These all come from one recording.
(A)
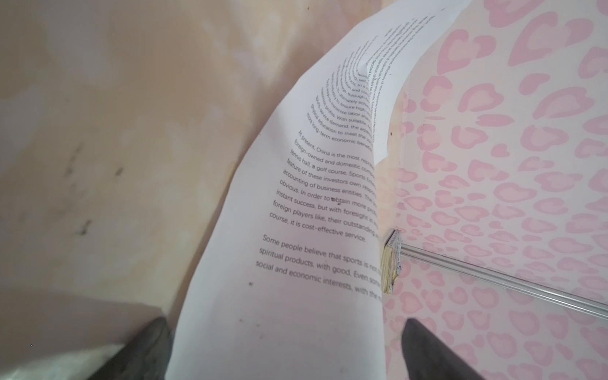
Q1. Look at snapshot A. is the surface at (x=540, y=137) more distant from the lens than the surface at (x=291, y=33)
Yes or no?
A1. Yes

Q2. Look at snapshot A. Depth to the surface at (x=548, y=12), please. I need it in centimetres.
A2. 35.7 cm

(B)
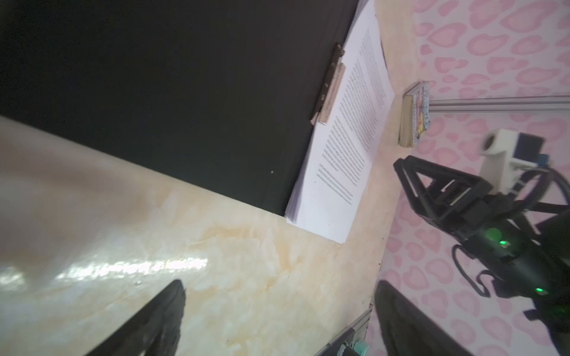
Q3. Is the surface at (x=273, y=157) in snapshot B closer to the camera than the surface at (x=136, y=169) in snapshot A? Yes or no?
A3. No

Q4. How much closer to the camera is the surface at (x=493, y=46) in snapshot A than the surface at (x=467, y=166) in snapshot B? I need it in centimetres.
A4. 26.6 cm

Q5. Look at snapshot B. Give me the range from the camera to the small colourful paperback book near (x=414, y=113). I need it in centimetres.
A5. 52.6 cm

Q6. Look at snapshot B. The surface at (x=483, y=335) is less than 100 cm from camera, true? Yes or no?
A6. Yes

